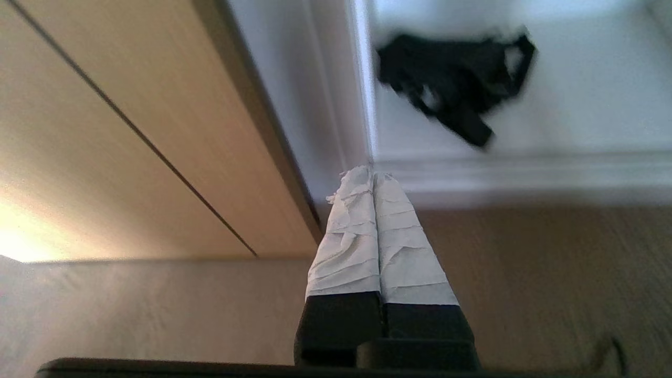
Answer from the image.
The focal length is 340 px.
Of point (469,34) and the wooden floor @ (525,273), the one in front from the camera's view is the wooden floor @ (525,273).
